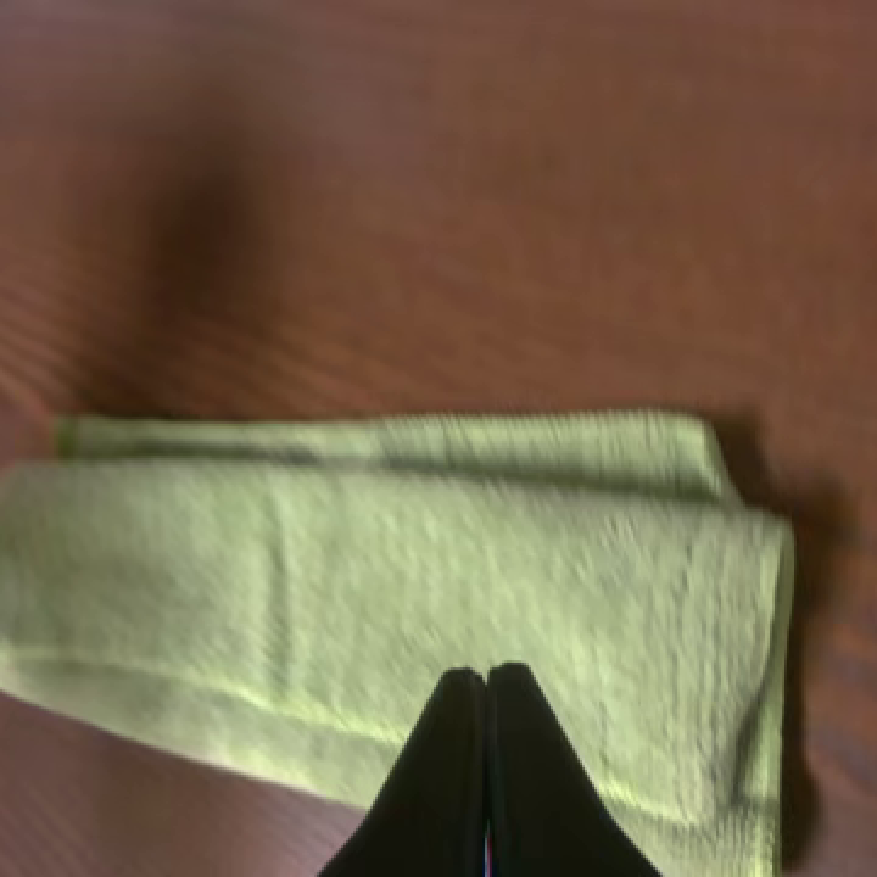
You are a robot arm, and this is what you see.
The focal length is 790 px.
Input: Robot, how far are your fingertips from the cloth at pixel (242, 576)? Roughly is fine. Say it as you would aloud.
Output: Nineteen centimetres.
